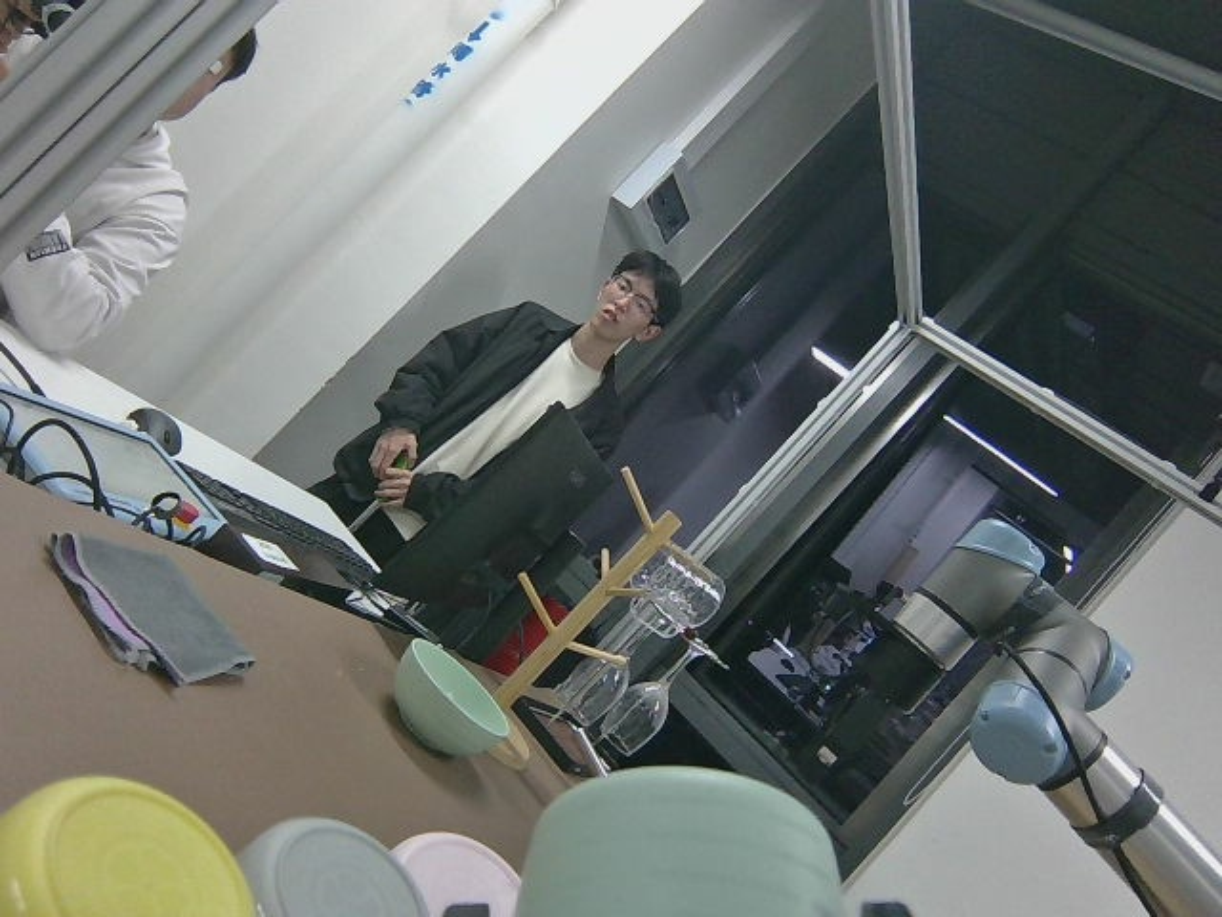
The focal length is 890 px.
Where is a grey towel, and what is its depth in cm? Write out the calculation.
Pixel: (149, 616)
Endpoints: (84, 536), (201, 677)
Size in the image = sqrt((201 - 84)**2 + (677 - 536)**2) = 183 px
Physical size ~ 12.8 cm
Depth = focal length * physical size / size in the image = 890 * 12.8 / 183 = 62.3 cm
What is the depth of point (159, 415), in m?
1.345
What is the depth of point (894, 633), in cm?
90.6
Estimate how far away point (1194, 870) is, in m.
0.736
